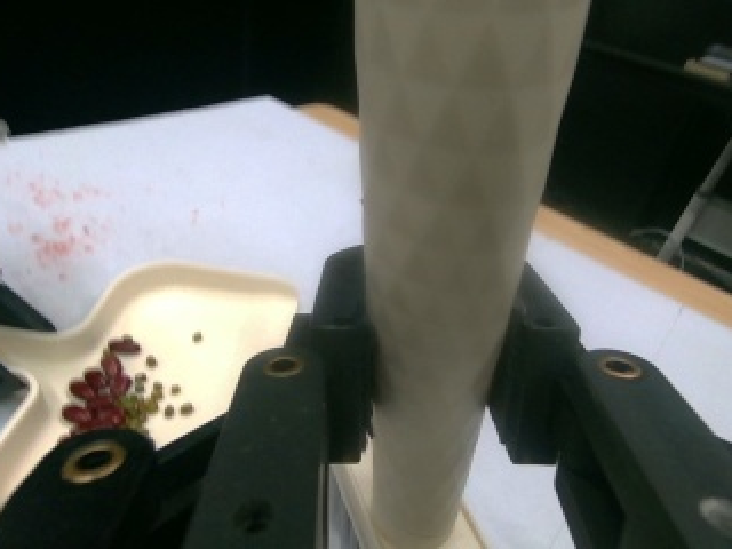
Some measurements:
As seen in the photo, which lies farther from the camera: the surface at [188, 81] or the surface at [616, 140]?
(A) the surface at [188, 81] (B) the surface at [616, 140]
B
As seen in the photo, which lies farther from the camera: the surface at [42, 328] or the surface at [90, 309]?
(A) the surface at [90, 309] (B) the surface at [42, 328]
A
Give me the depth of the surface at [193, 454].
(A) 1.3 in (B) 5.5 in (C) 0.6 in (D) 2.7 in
D
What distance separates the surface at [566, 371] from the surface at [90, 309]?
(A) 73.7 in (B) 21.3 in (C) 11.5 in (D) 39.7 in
C
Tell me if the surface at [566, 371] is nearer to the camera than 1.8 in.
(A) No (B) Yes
A
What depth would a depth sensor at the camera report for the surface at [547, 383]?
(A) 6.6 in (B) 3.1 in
B
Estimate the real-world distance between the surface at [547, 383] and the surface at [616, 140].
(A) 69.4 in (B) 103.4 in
A
